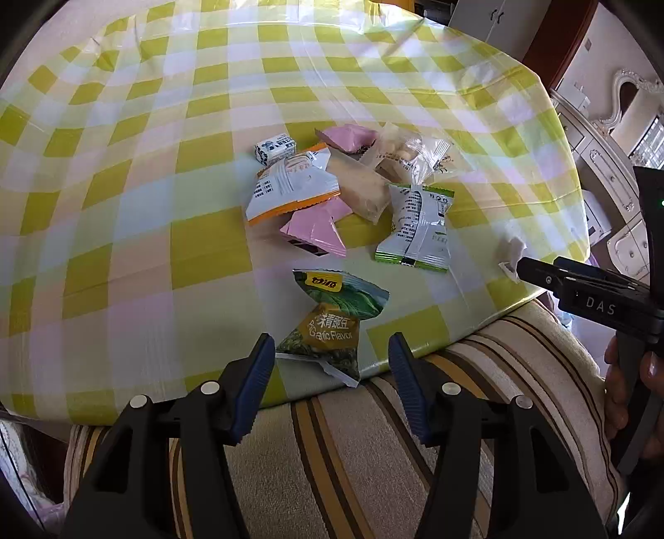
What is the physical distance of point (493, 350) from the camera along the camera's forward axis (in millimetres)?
143

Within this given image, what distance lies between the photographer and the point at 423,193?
0.17 meters

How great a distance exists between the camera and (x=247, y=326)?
142 millimetres

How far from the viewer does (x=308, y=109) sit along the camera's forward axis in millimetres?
258

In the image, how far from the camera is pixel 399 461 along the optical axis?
0.09 m

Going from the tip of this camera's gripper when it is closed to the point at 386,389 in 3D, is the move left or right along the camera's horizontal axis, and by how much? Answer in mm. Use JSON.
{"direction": "right", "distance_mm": 30}

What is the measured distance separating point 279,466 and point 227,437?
4.8 centimetres

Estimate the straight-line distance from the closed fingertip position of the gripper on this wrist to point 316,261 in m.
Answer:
0.06

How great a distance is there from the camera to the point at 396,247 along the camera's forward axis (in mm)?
172

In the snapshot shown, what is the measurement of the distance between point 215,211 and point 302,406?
0.15 metres

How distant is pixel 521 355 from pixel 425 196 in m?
0.13

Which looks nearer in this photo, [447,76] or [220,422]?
[220,422]

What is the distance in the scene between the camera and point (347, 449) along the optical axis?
0.313 ft

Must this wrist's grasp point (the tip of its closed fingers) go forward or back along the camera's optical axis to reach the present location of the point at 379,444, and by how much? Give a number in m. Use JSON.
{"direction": "back", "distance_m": 0.034}

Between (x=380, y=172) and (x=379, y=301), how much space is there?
0.12 m

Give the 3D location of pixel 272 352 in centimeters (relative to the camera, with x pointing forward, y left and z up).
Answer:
(10.8, 2.7, -3.4)

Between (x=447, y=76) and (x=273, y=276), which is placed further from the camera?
(x=447, y=76)

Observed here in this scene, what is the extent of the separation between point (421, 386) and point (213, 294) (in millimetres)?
128

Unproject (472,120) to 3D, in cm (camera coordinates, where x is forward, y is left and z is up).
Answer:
(32.8, -23.7, 26.4)

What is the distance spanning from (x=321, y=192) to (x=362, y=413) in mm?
127

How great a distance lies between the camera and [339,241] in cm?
13.7

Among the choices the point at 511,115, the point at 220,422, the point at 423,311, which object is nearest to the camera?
the point at 220,422

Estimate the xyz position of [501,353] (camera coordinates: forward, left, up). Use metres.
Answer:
(0.138, -0.112, -0.051)

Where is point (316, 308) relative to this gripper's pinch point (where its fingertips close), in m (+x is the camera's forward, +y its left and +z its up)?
(0.003, 0.008, 0.018)

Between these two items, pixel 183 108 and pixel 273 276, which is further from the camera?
pixel 183 108

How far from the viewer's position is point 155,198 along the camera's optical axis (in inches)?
6.67

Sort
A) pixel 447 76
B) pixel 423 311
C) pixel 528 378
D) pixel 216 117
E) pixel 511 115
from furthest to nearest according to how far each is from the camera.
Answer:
pixel 447 76 > pixel 511 115 > pixel 216 117 > pixel 423 311 > pixel 528 378
